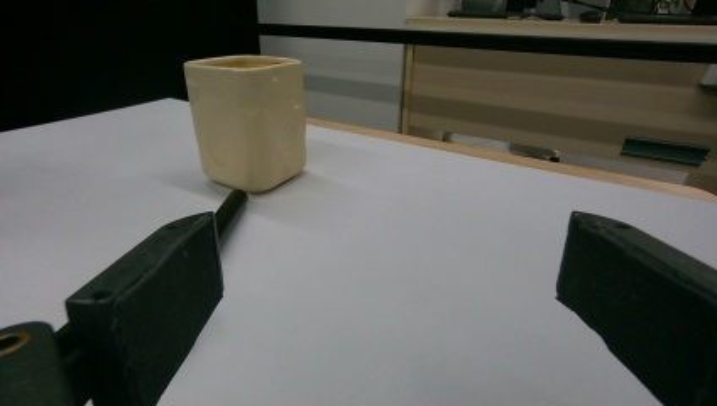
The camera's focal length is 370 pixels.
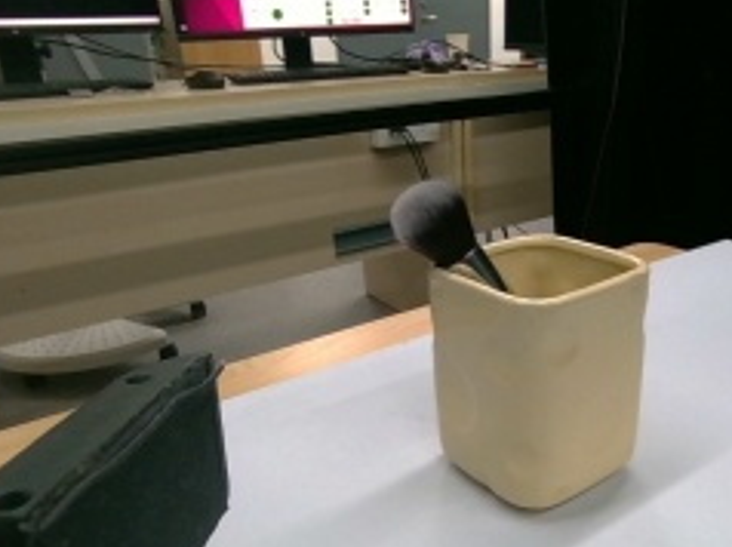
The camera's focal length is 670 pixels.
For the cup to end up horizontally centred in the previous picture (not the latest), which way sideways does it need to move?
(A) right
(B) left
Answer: (A) right
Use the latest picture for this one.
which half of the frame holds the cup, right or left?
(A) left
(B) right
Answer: (B) right
